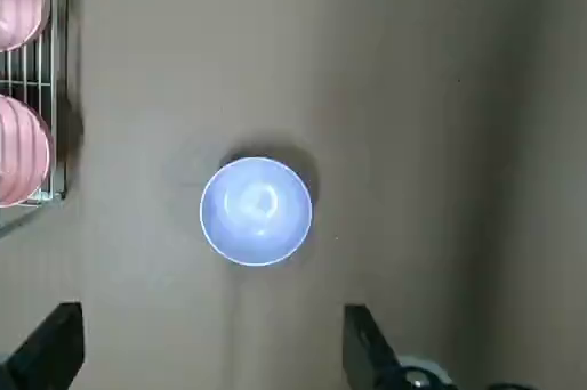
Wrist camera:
1. Where does the bowl at pixel [256, 210] sit laterally compared with the fingertips?
right by 2.3cm
2. Where along the depth axis is the bowl at pixel [256, 210], counting from the camera?
about 58.3cm
